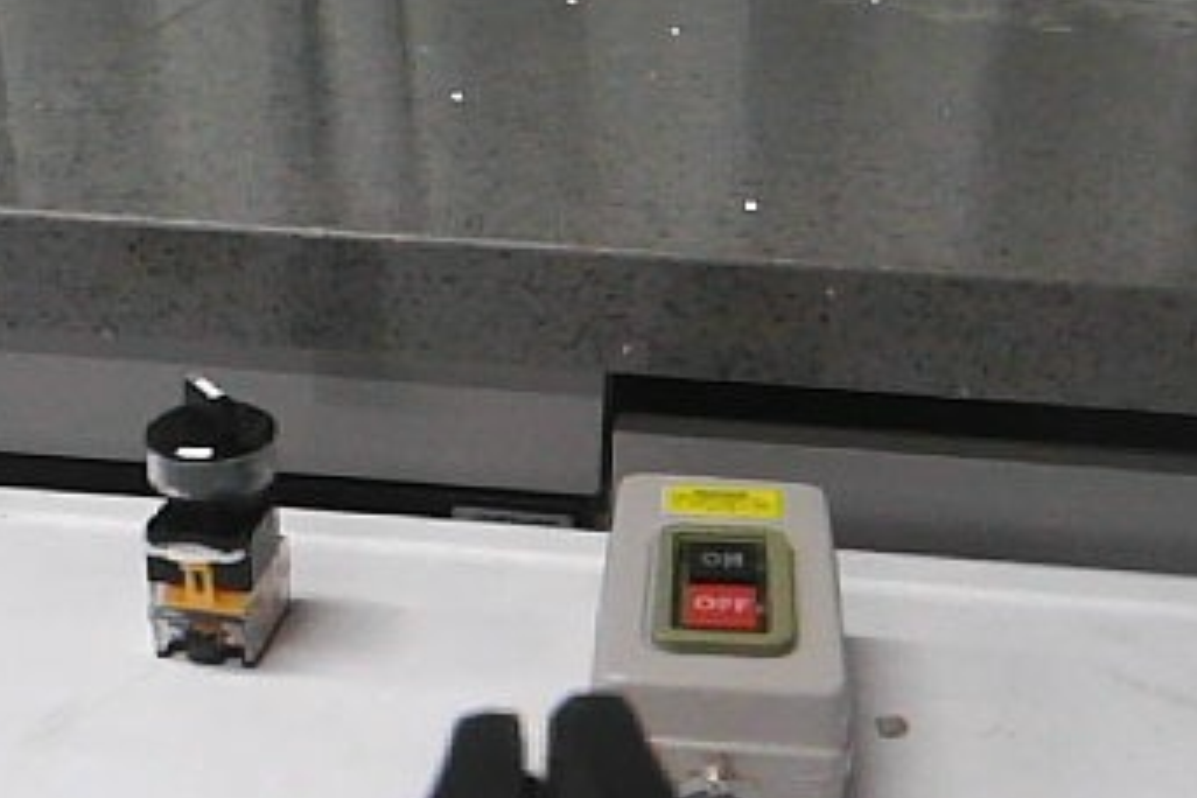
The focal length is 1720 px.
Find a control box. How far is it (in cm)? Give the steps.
Pixel: (722, 600)
Endpoints: (597, 660), (848, 677)
Span in pixels = sqrt((848 - 597)**2 + (677 - 660)**2) = 252 px
Physical span ~ 5.6 cm
Distance from the camera = focal length * physical span / span in pixels = 1720 * 5.6 / 252 = 38.2 cm
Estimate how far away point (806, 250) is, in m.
0.499
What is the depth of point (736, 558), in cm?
42.1
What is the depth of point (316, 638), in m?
0.480
